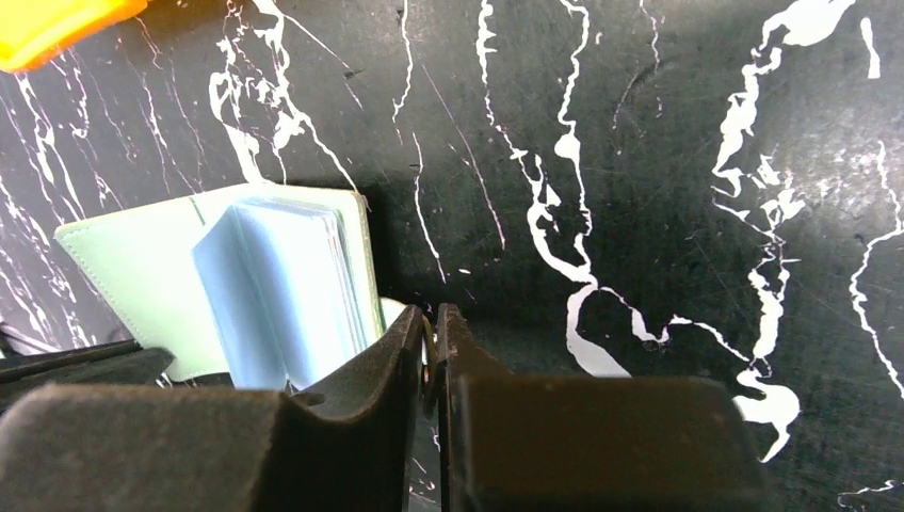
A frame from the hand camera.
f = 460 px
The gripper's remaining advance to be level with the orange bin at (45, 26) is 4.3 inches.
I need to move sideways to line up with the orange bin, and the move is 6.0 inches left.
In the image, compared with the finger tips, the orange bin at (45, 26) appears higher.
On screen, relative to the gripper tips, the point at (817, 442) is lower.
